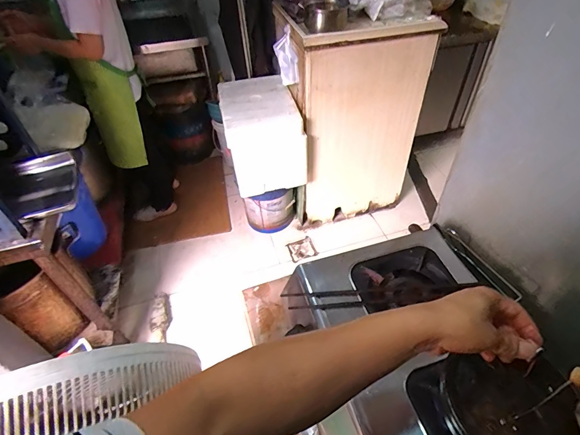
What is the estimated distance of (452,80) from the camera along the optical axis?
6.297ft

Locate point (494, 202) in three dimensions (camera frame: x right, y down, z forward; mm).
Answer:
(396, -30, 659)

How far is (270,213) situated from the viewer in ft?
5.959

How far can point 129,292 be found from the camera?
1698 mm

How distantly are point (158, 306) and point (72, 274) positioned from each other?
0.484m

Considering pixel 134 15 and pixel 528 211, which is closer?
pixel 528 211

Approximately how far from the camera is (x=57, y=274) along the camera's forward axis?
3.617 feet

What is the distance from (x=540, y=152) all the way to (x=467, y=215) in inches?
8.72

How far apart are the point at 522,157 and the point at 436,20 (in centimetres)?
95.3

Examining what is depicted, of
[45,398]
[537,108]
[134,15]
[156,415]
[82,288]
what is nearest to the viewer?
[156,415]

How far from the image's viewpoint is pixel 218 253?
1.820 meters

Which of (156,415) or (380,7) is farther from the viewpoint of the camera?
(380,7)

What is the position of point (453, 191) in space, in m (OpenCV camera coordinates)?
(0.360, -0.058, 0.752)

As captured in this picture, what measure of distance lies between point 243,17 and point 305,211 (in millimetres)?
1004

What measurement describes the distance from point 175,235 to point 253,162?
0.793 meters

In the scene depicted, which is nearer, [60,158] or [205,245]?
[60,158]

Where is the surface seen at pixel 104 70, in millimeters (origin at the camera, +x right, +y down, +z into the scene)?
(-665, -529, 1270)

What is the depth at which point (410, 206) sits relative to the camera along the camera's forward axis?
6.667ft

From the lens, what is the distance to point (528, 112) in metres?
0.545

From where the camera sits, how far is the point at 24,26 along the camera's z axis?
115.6cm

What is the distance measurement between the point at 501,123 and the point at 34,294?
4.239 feet

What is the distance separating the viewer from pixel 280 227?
192.8 centimetres

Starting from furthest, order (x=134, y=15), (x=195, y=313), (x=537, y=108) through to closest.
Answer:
1. (x=134, y=15)
2. (x=195, y=313)
3. (x=537, y=108)
